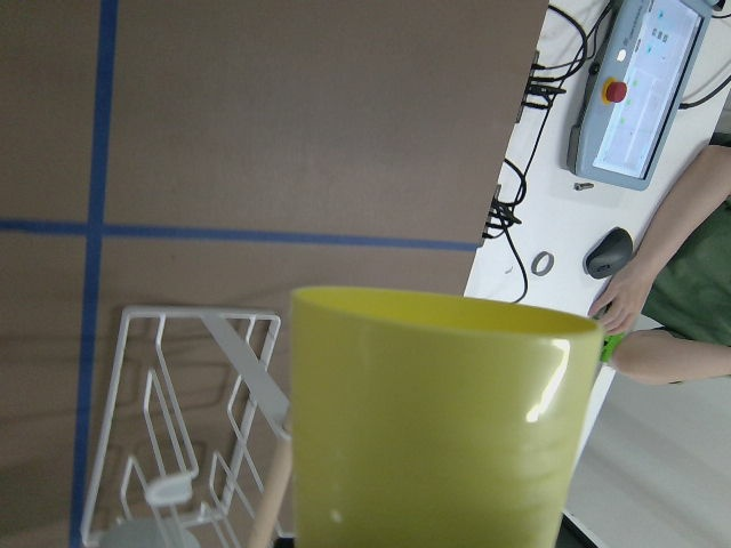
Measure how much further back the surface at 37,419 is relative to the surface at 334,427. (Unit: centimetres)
28.1
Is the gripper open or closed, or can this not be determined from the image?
It cannot be determined.
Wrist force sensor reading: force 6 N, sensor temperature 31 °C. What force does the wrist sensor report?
6 N
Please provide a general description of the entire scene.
A yellow-green cup fills much of the foreground, in front of a white wire rack on a brown surface marked with blue tape. To the right, a white table holds a tablet-like control device with a red button, a dark computer mouse, a grey ring and some black cables. A person's arms and dark green clothing are partly visible at the right edge.
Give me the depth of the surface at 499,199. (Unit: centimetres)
72.5
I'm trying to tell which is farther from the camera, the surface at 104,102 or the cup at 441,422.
surface at 104,102
